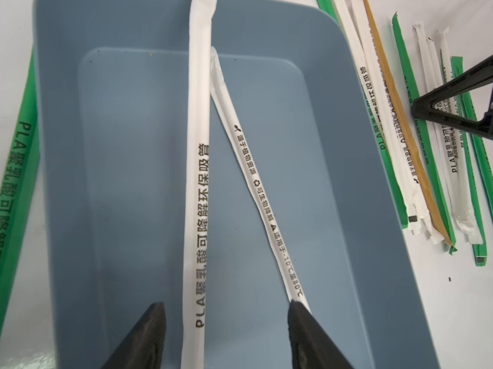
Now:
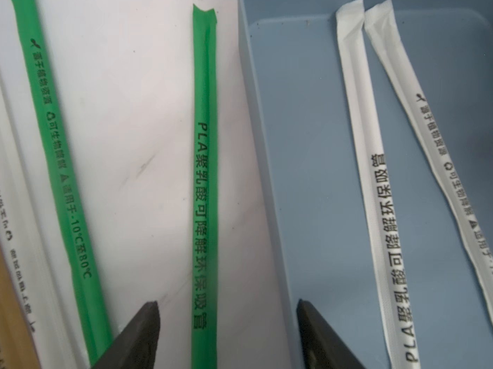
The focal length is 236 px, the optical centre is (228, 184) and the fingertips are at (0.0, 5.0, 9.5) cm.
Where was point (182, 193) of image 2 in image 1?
out of view
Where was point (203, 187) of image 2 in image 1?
[12, 184]
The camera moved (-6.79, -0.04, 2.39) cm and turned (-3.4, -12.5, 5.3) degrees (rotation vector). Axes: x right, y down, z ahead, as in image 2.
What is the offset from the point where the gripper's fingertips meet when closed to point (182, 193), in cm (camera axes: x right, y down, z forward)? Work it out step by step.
In image 1: out of view, so can't triangulate
Depth by eye ≈ 11.6 cm
Right of the camera = (x - centre x) × depth / focal length = (182 - 228) × 11.6 / 236 = -2.3 cm
Down from the camera = (y - centre y) × depth / focal length = (193 - 184) × 11.6 / 236 = 0.4 cm
Offset = (right, down, depth) - fingertips = (-2.3, 0.4, 11.6) - (0.0, 5.0, 9.5) = (-2.3, -4.6, 2.1) cm
Would closing now pinch that exact spot? no
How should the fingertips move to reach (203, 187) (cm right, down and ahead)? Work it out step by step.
In image 1: (12, 184)
Lens distortion: small
With the camera's turn undone = (12, 184) rotated by (3.4, 12.5, -5.3) degrees = (92, 186)
Shift in x = 92 - 203 = -111 px
Pixels from centre = 92 - 228 = -136 px
Depth = (focal length × move right - pixels from centre × move ahead) / shift = (236 × (-6.79) - (-136) × 2.39) / (-111) = (-1602.44 - (-325.04)) / (-111) = -1277.4 / (-111) = 11.5 cm
Right of the camera = (x - centre x) × depth / focal length = (203 - 228) × 11.5 / 236 = -1.2 cm
Down from the camera = (y - centre y) × depth / focal length = (187 - 184) × 11.5 / 236 = 0.1 cm
Offset = (right, down, depth) - fingertips = (-1.2, 0.1, 11.5) - (0.0, 5.0, 9.5) = (-1.2, -4.9, 2.0) cm
Would closing now pinch that exact spot? no
